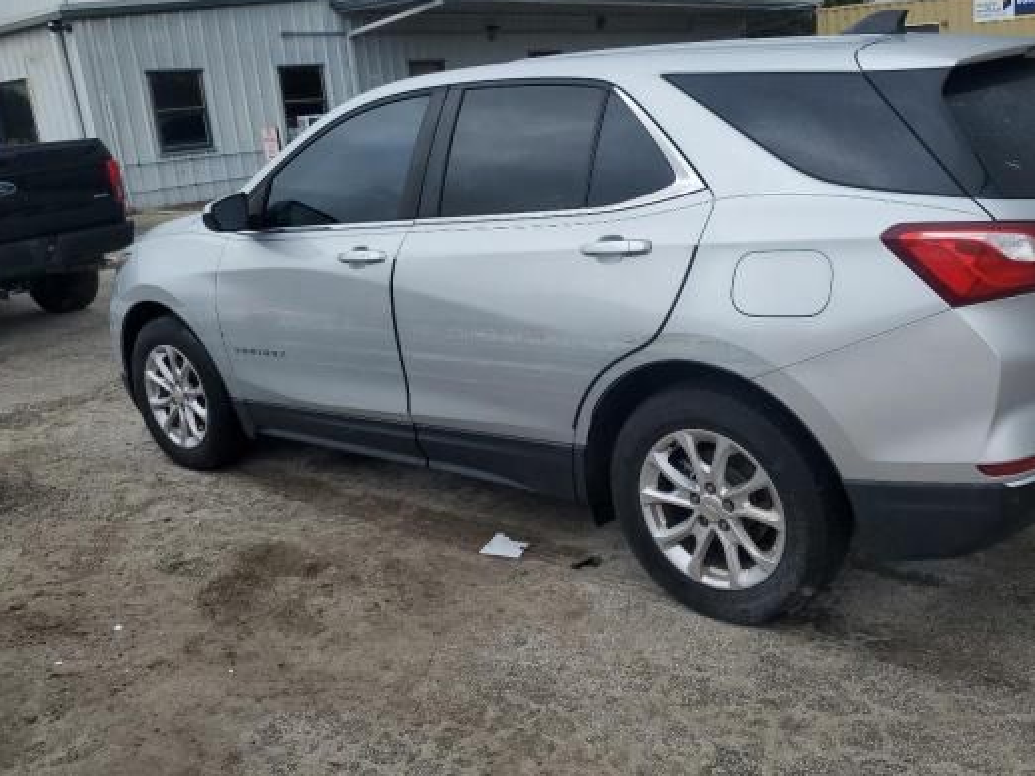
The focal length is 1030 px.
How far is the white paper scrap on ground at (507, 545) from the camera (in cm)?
384.2
